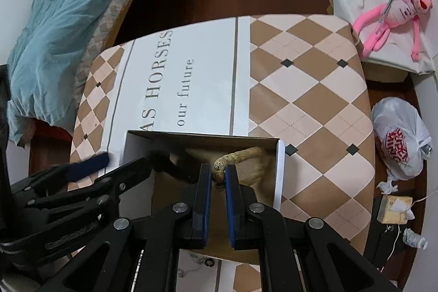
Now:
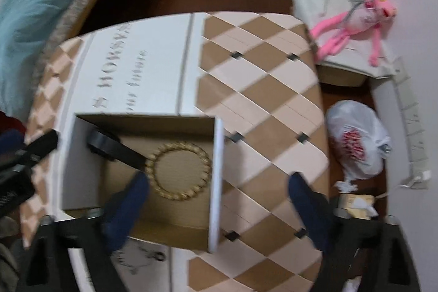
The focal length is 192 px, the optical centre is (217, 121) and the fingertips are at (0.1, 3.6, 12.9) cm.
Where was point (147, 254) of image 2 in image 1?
[197, 259]
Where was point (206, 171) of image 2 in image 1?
[262, 184]
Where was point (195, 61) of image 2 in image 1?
[245, 70]
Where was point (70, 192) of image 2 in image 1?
[126, 205]
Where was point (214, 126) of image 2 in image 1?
[276, 147]
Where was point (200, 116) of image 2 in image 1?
[263, 137]
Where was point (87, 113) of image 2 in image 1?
[141, 130]
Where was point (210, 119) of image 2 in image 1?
[273, 139]
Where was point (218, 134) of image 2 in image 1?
[279, 155]
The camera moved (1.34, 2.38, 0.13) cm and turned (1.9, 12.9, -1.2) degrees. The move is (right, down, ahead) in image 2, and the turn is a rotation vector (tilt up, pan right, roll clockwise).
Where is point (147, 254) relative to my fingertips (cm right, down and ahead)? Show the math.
Match in image 1: (197, 259)
Lens distortion: large, but it mostly cancels out here
Corrected for the turn = (197, 259) rotated by (-1.9, -12.9, 1.2) degrees = (147, 276)
Shift in y = 276 - 254 = 22 px
Pixels from centre = 276 - 121 = 155 px
Depth = (focal length * move down - pixels from centre * move ahead) / shift = (192 * 2.38 - 155 * 0.13) / 22 = (456.96 - 20.15) / 22 = 436.81 / 22 = 19.9 cm
Right of the camera ≈ -9.5 cm
Down from the camera ≈ 17.8 cm
From the fingertips = (right, down, depth) - fingertips = (-9.5, 17.8, 19.9) - (0.1, 3.6, 12.9) = (-9.6, 14.2, 7.0) cm
Would closing now pinch that exact spot? no
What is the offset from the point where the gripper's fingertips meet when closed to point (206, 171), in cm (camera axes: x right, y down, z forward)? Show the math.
Match in image 1: (262, 184)
Lens distortion: too large to triangulate
Depth ≈ 21.6 cm
Right of the camera ≈ -1.3 cm
Down from the camera ≈ 5.8 cm
From the fingertips = (right, down, depth) - fingertips = (-1.3, 5.8, 21.6) - (0.1, 3.6, 12.9) = (-1.4, 2.2, 8.7) cm
Would closing now pinch that exact spot? no
